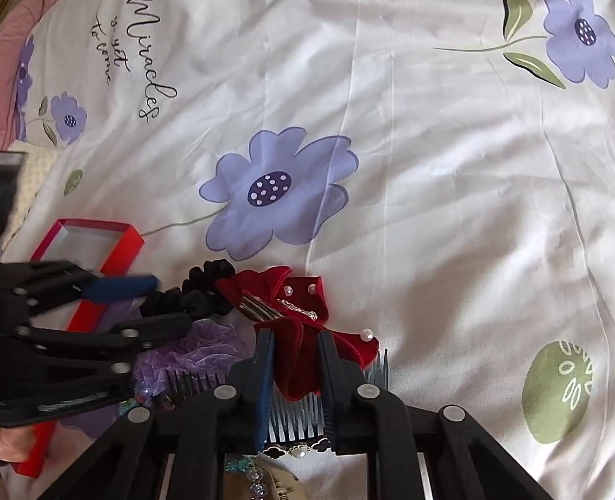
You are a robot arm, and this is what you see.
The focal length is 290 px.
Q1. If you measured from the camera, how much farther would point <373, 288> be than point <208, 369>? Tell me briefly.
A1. Around 1.9 inches, I think.

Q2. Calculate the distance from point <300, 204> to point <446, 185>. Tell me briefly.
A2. Best guess: 5.0 inches.

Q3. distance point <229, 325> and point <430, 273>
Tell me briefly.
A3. Around 5.5 inches, point to point.

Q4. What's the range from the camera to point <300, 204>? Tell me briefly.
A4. Estimated at 9.7 inches.

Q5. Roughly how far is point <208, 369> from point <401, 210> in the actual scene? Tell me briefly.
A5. Straight line: 6.9 inches.

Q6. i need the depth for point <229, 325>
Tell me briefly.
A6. Maybe 7.1 inches.

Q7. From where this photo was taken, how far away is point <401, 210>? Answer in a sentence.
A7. That's 8.4 inches.

